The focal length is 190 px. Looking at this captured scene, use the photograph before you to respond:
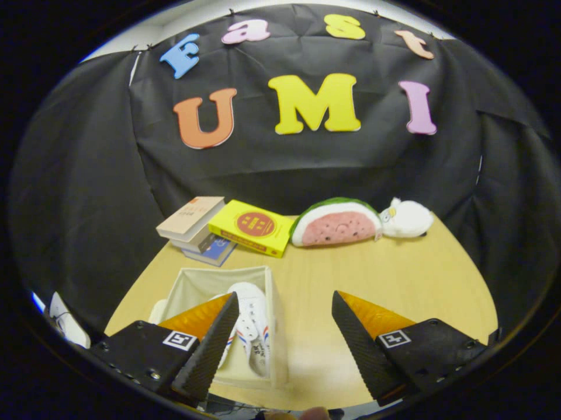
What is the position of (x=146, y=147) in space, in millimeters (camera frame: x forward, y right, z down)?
(772, -734, -390)

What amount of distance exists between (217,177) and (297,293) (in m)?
0.70

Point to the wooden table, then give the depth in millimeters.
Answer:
(412,280), 384 millimeters

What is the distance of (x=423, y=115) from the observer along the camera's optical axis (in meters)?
0.55

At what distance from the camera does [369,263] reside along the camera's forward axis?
1.611 feet

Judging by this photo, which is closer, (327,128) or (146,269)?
(146,269)

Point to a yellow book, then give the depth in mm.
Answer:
(253,226), 612 mm

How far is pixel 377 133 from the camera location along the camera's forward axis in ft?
2.18

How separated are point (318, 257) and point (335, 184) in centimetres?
41.0

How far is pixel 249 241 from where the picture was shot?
0.57 metres

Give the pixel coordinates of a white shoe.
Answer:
(252, 321)

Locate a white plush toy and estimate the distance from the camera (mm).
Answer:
(406, 219), 518 mm

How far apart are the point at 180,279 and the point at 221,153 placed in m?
0.68

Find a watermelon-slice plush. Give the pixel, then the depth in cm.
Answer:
(336,222), 54.5 cm

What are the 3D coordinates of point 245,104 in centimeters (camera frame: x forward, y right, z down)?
(69.4, -15.9, -53.5)

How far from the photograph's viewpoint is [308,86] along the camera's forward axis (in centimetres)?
61.6

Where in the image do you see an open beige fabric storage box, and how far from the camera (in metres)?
(220, 278), 0.337 metres

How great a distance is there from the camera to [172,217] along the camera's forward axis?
0.66 meters

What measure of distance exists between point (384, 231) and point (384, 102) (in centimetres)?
62.5

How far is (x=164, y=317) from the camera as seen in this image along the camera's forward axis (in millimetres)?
211

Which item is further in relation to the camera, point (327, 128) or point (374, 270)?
point (327, 128)

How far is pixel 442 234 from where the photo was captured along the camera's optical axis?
53.2cm

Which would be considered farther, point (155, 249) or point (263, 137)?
point (155, 249)
